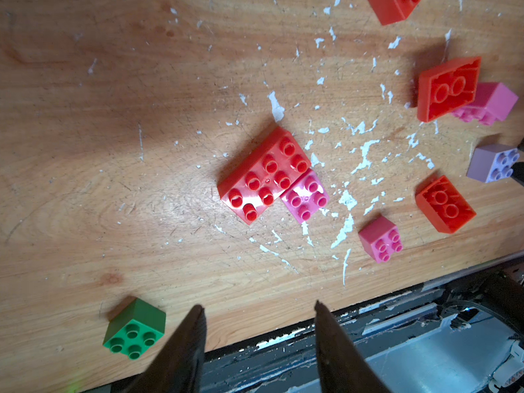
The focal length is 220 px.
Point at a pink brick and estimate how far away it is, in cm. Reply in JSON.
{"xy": [380, 238], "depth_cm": 21.4}
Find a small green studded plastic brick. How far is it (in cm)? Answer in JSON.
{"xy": [136, 329], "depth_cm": 16.8}
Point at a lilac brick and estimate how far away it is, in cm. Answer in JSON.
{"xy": [494, 159], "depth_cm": 22.2}
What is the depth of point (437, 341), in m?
0.412
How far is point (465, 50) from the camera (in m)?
0.183
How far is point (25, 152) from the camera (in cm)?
12.4
